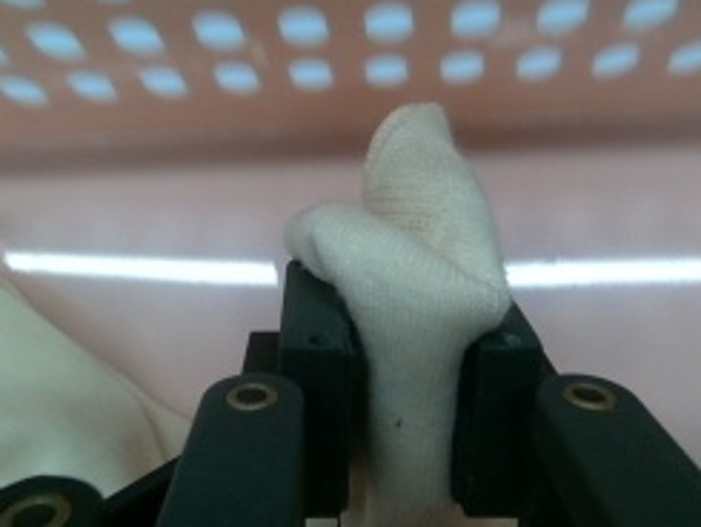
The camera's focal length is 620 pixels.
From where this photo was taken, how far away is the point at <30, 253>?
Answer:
Somewhere near 140 millimetres.
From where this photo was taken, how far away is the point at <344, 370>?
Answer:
Somewhere near 76 millimetres.
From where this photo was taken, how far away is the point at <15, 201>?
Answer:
Somewhere near 143 millimetres.
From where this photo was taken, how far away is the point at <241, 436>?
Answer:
Somewhere near 64 millimetres.
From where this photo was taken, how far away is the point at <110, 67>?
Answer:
Somewhere near 118 millimetres.
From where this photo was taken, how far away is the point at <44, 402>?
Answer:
Somewhere near 109 millimetres.
